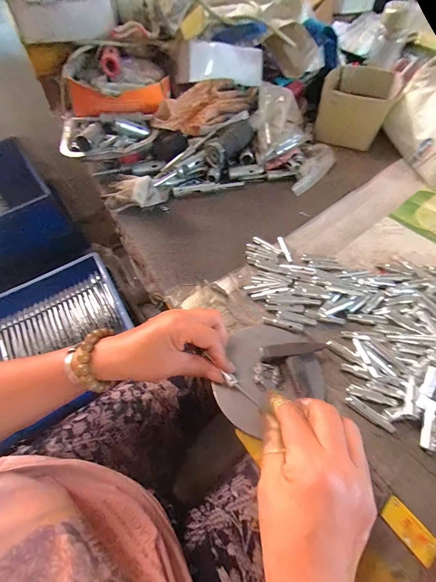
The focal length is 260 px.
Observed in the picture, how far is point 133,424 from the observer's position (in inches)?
15.46

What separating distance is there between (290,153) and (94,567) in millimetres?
645

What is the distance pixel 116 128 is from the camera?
1.593 ft

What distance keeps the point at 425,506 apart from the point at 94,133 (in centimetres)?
71.2

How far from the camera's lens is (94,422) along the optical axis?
405 mm

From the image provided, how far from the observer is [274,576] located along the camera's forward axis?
0.564ft

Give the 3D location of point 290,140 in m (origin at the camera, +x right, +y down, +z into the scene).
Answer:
(0.144, -0.298, 0.515)

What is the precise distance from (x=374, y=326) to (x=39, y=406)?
423 millimetres

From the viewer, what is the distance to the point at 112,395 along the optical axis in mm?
433

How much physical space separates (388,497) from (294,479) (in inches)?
5.62

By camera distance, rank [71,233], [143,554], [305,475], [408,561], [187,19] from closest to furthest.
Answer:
1. [305,475]
2. [408,561]
3. [143,554]
4. [187,19]
5. [71,233]

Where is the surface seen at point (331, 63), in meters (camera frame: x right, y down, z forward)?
(0.255, -0.511, 0.584)

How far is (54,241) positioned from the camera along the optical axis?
2.936 ft

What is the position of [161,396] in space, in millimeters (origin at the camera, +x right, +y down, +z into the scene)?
(-87, 163, 402)

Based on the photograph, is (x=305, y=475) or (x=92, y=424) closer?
(x=305, y=475)

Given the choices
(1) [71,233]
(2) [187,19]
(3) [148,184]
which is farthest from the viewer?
(1) [71,233]

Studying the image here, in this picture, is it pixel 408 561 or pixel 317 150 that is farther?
pixel 317 150

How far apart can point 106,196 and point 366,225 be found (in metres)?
0.469

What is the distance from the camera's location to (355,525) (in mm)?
182

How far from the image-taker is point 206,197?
496 mm

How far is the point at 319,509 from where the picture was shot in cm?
17.4

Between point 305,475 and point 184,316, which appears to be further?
point 184,316

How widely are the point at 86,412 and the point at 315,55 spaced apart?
81.4 cm
